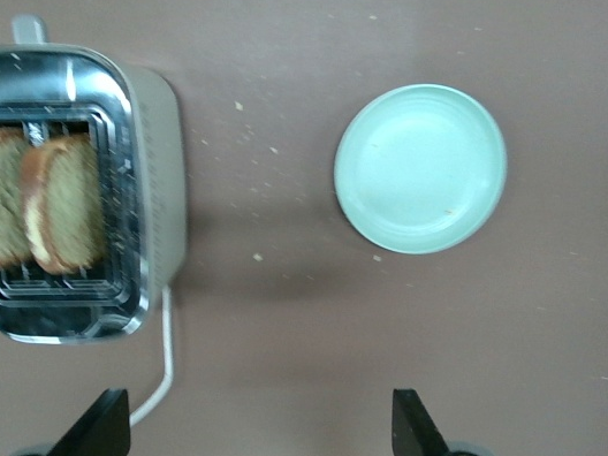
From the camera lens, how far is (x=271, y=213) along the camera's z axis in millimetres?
555

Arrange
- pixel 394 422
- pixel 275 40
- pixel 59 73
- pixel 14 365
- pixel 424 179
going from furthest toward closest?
pixel 14 365
pixel 424 179
pixel 275 40
pixel 59 73
pixel 394 422

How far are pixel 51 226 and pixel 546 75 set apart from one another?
0.548 meters

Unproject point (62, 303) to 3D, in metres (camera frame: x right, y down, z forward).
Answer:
(-0.210, 0.066, 0.379)

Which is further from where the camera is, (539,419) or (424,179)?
(539,419)

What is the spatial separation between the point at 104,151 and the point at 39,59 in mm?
80

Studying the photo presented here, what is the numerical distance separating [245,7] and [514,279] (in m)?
0.475

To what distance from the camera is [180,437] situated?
2.058 feet

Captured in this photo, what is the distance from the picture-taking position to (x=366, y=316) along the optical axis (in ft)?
1.954

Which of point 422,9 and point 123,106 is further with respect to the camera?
point 422,9

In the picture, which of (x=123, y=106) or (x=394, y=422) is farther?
(x=123, y=106)

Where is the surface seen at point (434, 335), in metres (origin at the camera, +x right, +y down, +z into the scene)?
(0.176, 0.146, 0.608)

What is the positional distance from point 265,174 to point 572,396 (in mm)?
538

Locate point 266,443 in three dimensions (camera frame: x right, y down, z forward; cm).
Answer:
(-5.4, 31.1, 63.7)

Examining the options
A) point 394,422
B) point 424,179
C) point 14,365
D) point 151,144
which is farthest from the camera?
point 14,365

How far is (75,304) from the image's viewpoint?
0.380 meters

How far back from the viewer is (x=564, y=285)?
0.600 m

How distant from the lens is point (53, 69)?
1.083ft

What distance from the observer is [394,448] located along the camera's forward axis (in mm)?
152

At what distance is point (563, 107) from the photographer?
0.543 metres

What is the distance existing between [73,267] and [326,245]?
0.304 m

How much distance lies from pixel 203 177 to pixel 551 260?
0.461 metres

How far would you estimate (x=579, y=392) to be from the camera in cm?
64.2
